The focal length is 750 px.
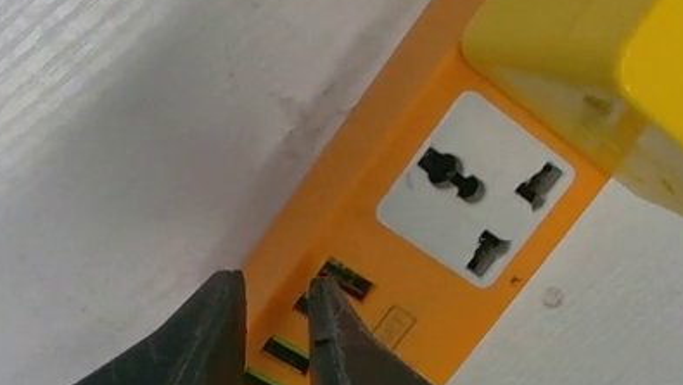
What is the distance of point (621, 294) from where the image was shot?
214 millimetres

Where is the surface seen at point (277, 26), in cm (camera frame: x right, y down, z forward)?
(-1.5, -3.9, 17.6)

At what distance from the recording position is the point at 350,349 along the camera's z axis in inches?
3.95

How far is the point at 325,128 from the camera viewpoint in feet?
0.607

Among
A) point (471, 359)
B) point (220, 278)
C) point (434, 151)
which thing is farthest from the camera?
point (471, 359)

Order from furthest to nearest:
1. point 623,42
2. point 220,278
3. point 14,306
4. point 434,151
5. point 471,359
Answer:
point 471,359, point 14,306, point 434,151, point 220,278, point 623,42

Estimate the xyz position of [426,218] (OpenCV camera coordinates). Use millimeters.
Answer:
(18, 6, 163)

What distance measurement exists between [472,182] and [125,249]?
87 millimetres

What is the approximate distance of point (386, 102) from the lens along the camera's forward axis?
0.166m

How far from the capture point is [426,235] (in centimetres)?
16.4

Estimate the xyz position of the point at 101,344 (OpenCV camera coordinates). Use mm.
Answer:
(-63, 40, 191)

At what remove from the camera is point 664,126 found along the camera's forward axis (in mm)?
100

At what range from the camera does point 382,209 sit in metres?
0.160

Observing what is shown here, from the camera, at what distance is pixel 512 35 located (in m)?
0.128

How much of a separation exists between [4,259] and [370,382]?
0.125m

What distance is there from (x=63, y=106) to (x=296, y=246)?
64 mm

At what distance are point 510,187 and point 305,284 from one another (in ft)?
0.162

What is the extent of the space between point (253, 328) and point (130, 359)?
69 millimetres

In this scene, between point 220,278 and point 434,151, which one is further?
point 434,151

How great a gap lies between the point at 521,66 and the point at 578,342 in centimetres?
11.8

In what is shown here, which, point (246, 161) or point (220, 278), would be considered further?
point (246, 161)

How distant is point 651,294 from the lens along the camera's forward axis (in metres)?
0.216

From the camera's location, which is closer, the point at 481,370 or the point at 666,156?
the point at 666,156
